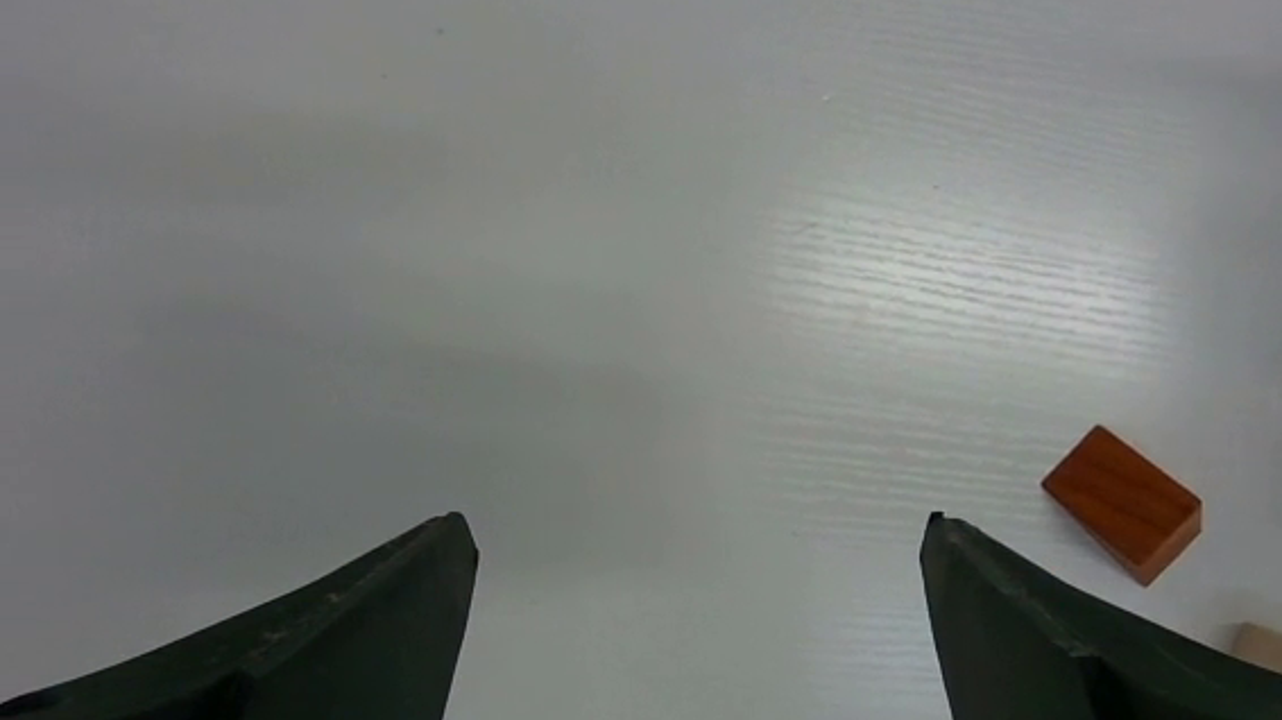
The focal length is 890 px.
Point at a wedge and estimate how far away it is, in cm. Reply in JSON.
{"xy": [1122, 506], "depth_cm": 29.3}
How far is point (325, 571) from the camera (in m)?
0.289
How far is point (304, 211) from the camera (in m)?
0.267
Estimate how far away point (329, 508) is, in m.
0.285
